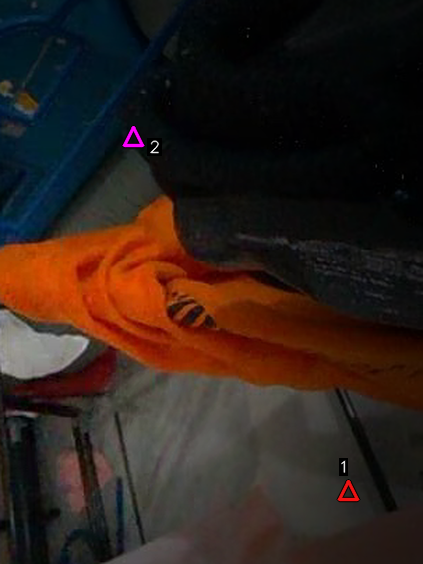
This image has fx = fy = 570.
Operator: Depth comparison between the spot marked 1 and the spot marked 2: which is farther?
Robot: The spot marked 1.
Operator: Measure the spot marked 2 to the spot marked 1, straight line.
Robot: 37.3 in.
